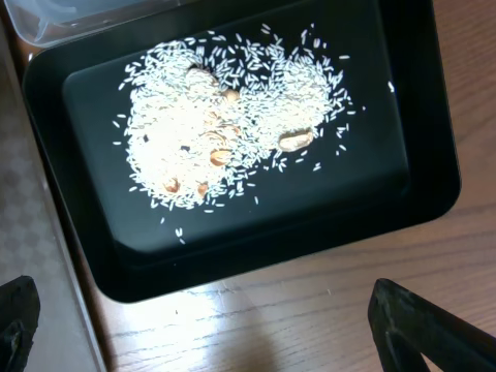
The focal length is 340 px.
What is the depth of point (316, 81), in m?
0.256
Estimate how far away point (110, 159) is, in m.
0.268
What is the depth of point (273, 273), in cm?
28.9
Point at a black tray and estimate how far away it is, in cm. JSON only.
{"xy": [384, 187], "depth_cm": 27.3}
